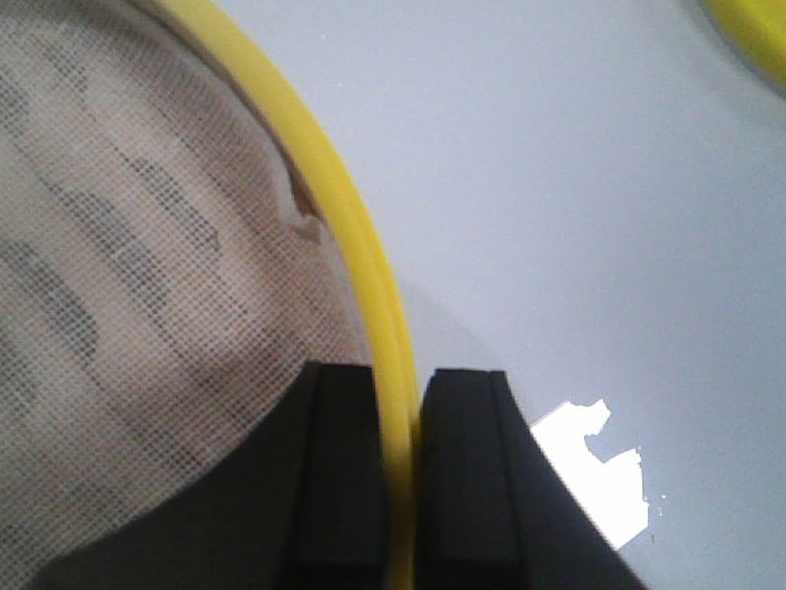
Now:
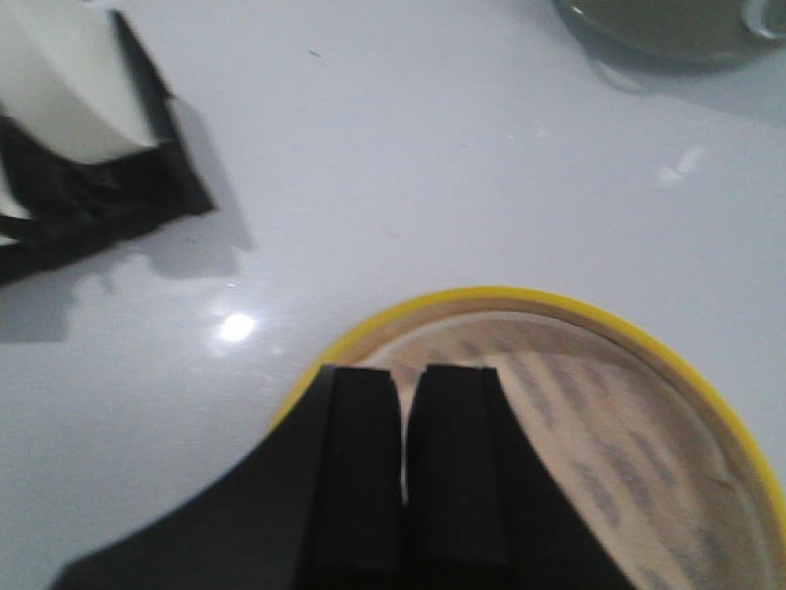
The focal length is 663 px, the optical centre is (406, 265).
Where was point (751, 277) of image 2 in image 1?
out of view
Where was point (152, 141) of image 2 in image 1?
out of view
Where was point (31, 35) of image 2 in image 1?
out of view
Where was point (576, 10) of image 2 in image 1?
out of view
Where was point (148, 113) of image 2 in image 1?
out of view
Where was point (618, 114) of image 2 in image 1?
out of view
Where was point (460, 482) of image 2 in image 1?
on the gripper
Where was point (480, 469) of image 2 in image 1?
on the gripper
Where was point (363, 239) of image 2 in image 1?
out of view
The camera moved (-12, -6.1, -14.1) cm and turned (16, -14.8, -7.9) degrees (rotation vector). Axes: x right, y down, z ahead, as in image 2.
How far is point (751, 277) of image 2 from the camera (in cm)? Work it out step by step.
In image 1: out of view, so can't triangulate
Depth by eye ≈ 42.9 cm
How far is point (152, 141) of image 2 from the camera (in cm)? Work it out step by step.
In image 1: out of view, so can't triangulate
Depth by eye ≈ 41.1 cm
